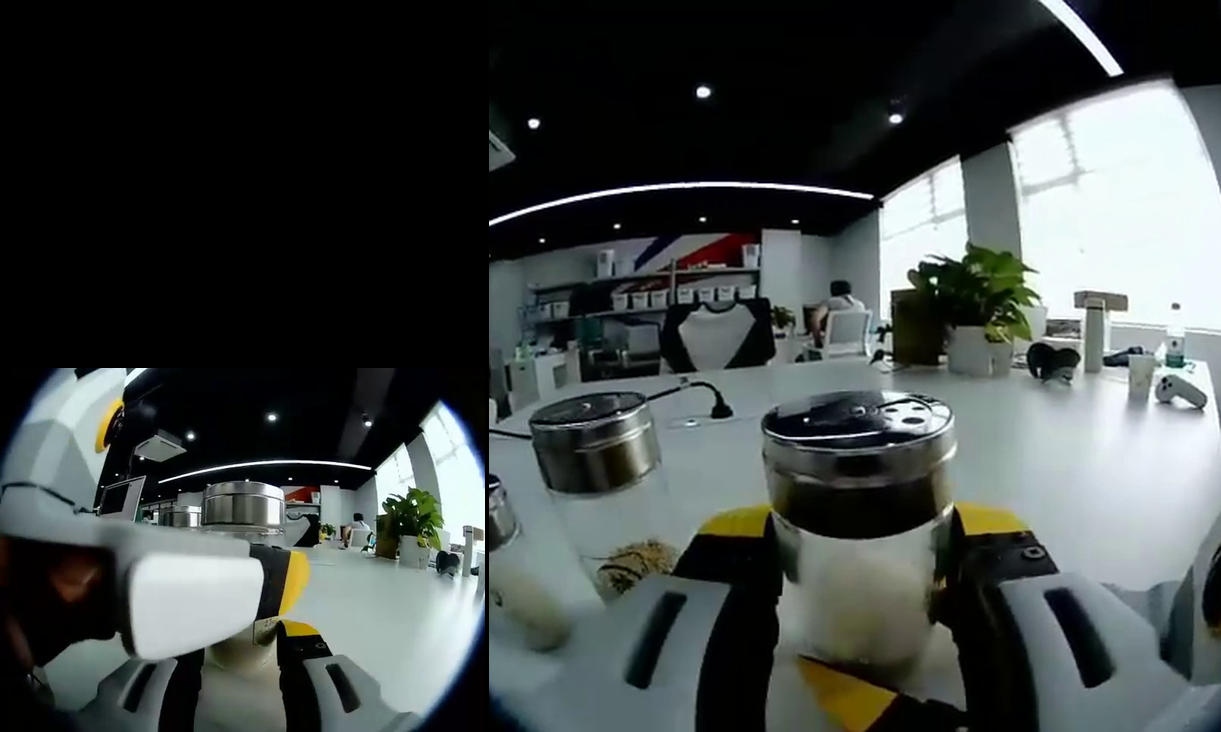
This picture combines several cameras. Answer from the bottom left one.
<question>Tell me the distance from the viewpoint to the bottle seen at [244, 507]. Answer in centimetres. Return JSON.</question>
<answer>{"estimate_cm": 8.2}</answer>
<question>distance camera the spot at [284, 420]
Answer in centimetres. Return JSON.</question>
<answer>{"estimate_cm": 213.1}</answer>
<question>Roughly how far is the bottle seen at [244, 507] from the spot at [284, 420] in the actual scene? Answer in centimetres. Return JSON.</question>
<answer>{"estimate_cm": 319.7}</answer>
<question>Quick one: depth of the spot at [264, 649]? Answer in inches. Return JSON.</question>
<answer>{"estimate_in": 3.8}</answer>
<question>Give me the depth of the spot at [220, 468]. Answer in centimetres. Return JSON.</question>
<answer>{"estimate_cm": 401.1}</answer>
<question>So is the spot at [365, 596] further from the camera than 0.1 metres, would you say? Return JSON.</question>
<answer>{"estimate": true}</answer>
